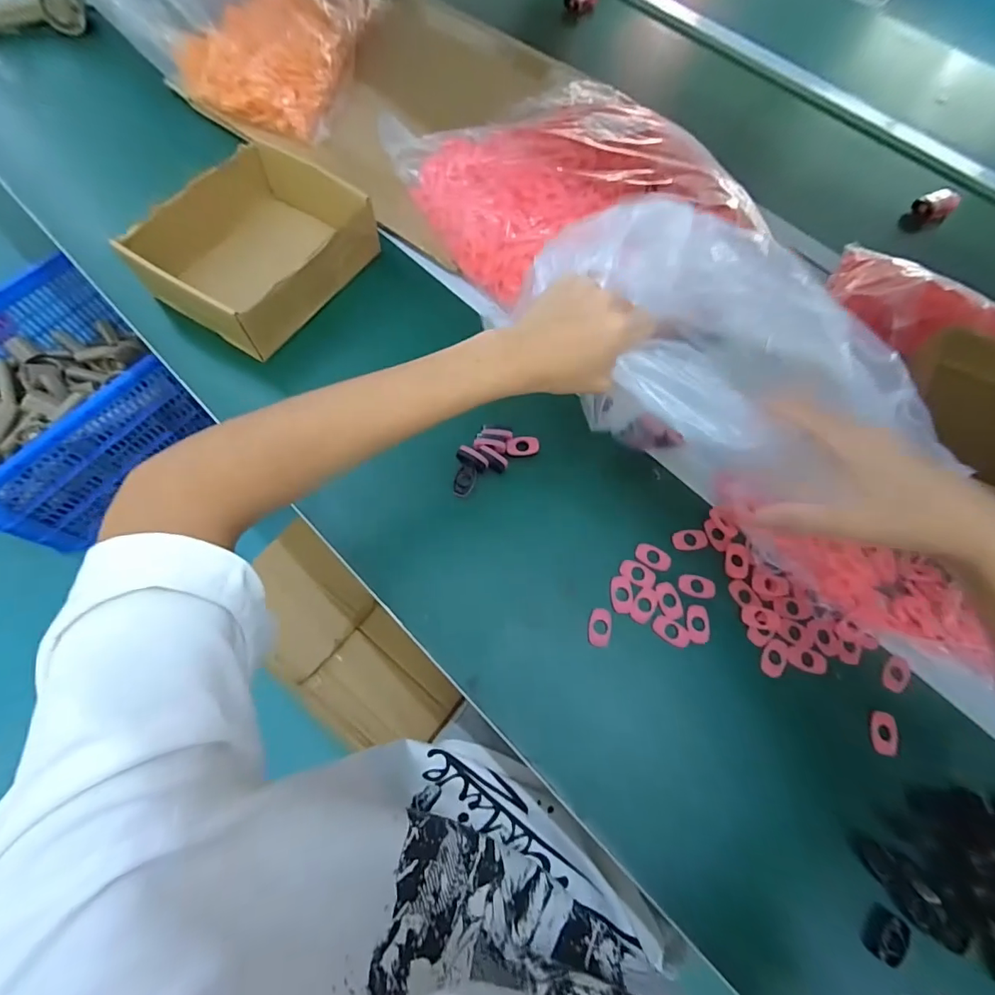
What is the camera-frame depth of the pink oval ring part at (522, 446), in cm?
47.8
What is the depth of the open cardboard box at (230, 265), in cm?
51.5
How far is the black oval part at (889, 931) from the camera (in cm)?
34.4
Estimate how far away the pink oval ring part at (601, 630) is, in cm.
42.2
